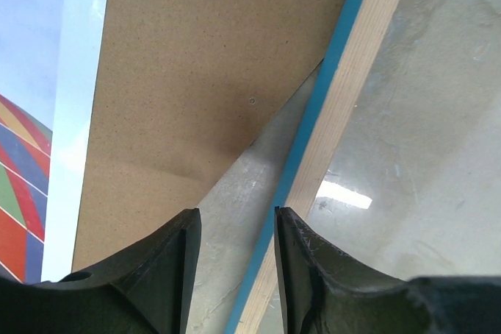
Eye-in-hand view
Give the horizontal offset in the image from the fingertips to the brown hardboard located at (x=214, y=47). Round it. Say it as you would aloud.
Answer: One centimetre left.
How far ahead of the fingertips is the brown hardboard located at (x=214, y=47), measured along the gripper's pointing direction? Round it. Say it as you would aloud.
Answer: Five centimetres.
